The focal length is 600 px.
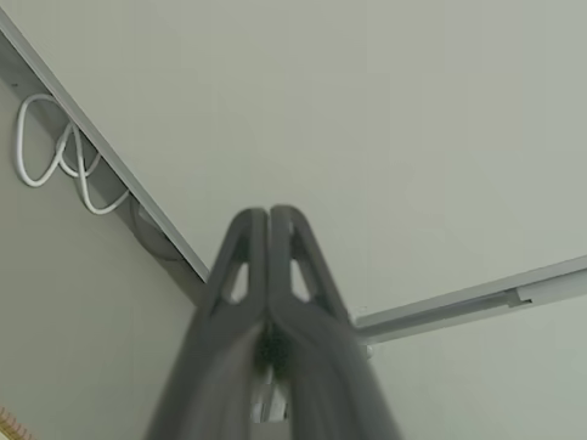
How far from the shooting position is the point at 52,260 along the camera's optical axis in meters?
0.750

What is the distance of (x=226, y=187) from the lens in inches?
32.55

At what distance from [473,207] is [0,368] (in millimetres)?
611

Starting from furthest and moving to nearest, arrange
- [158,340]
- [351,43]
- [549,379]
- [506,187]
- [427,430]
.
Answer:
1. [427,430]
2. [549,379]
3. [158,340]
4. [506,187]
5. [351,43]

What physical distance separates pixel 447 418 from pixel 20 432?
849mm

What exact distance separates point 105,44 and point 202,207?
10.39 inches

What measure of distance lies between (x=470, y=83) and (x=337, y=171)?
20.5 cm

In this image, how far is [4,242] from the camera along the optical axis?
68.8 cm

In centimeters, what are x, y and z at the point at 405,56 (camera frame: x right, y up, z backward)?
(13.1, 19.1, -68.0)

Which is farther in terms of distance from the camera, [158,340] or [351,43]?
[158,340]

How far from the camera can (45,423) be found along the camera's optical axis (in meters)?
0.666

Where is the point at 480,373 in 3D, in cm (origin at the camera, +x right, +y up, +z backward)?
(31.8, -26.0, -102.3)

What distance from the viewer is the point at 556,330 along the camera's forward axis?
93.7cm

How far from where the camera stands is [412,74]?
2.281ft

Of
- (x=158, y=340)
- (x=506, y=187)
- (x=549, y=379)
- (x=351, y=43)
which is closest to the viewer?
(x=351, y=43)

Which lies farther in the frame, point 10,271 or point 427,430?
point 427,430

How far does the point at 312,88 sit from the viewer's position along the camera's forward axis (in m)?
0.717

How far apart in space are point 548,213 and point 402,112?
0.257 meters

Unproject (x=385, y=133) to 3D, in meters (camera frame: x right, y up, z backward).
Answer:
(0.118, 0.111, -0.749)

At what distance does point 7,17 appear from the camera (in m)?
0.689

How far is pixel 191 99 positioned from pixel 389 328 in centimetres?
51.2

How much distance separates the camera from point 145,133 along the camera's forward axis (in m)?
0.779

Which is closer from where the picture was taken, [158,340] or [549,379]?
[158,340]
